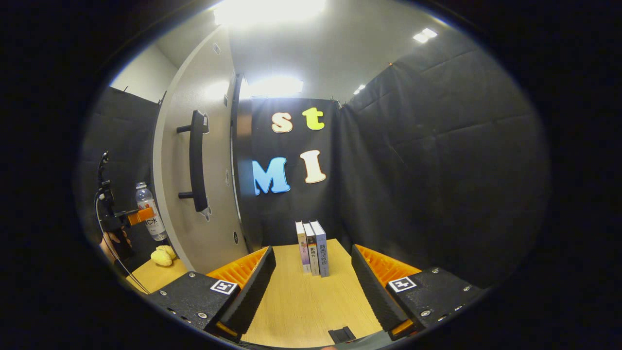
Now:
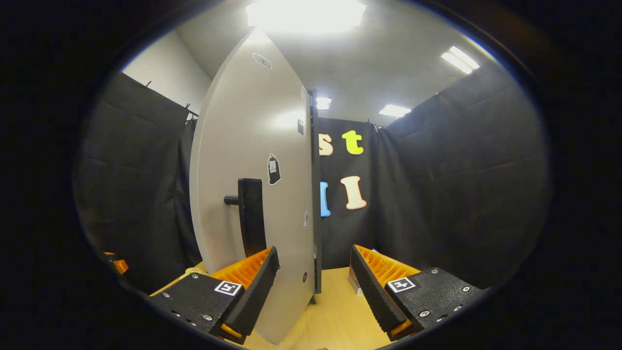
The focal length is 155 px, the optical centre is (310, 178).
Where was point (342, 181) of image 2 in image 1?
[301, 155]
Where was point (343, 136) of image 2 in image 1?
[303, 113]
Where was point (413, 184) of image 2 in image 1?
[372, 155]
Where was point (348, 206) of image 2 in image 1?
[307, 180]
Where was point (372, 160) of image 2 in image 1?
[334, 134]
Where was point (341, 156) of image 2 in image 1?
[301, 132]
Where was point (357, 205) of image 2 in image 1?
[316, 178]
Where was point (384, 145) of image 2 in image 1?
[345, 119]
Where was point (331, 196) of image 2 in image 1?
[290, 171]
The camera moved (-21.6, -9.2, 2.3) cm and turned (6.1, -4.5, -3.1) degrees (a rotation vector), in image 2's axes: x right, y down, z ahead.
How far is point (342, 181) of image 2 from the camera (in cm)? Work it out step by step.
Same point in image 1: (301, 155)
Lens distortion: small
With the camera's turn undone = (301, 155) rotated by (-6.1, 4.5, 3.1) degrees = (314, 172)
Parallax in x = 314 - 342 = -28 px
Pixels from centre = 314 - 310 = 4 px
Depth = (focal length × move right - pixels from centre × move ahead) / parallax = (155 × (-21.6) - 4 × 2.3) / (-28) = (-3348 - 9.2) / (-28) = -3357.2 / (-28) = 119.9 cm
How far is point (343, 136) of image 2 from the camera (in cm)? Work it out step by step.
Same point in image 1: (303, 113)
Lens distortion: too large to triangulate
Estimated depth ≈ 131.8 cm
